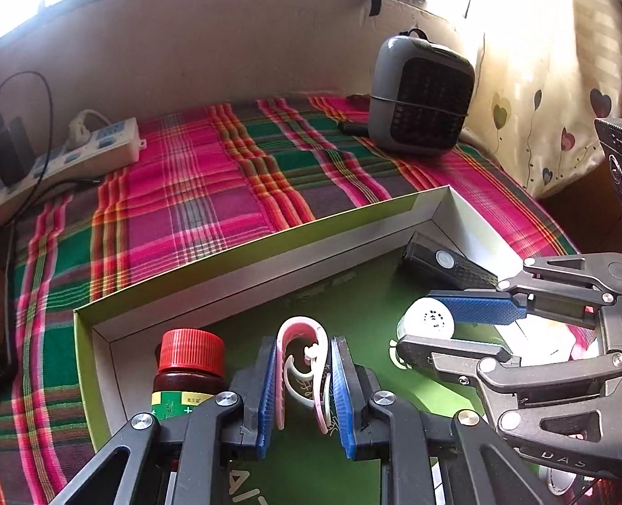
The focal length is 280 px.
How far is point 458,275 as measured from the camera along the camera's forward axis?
0.14 meters

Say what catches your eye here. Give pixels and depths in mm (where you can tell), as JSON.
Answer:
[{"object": "shallow green-lined box", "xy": [258, 253], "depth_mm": 130}, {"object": "small white round bottle", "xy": [427, 320], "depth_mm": 127}, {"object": "red cap", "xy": [191, 350], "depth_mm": 94}, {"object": "white power strip", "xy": [52, 169]}, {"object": "grey fan heater", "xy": [420, 100], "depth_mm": 235}]

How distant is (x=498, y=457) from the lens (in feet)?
0.14

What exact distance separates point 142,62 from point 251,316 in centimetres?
33.0

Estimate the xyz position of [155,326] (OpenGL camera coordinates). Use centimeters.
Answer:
(-7.9, -3.7, -12.3)

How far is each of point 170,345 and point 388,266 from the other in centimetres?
13.1

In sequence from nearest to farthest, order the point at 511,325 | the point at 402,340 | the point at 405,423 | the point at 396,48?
the point at 405,423 → the point at 402,340 → the point at 511,325 → the point at 396,48

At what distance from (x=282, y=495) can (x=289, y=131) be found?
309 millimetres

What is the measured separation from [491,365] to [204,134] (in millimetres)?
308

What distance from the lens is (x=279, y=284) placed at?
148 mm

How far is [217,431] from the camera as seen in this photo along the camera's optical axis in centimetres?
6.0

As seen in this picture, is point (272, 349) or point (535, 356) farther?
point (535, 356)

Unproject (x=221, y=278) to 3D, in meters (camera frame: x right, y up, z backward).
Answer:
(-0.042, -0.012, -0.127)

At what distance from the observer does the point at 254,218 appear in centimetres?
18.6

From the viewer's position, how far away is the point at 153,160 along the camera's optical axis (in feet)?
0.74

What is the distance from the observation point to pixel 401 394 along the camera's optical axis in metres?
0.12

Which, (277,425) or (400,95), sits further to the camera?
(400,95)

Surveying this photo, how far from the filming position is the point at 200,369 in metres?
0.09
